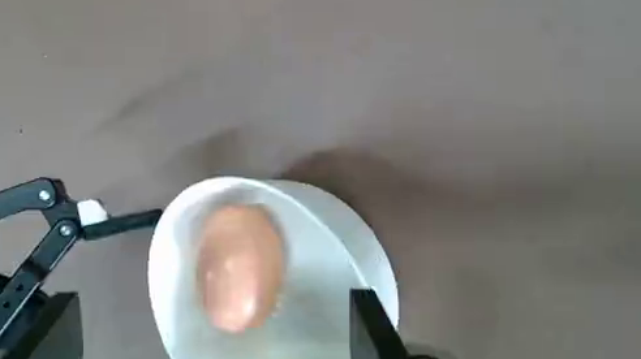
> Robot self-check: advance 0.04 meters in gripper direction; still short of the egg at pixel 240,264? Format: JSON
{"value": true}
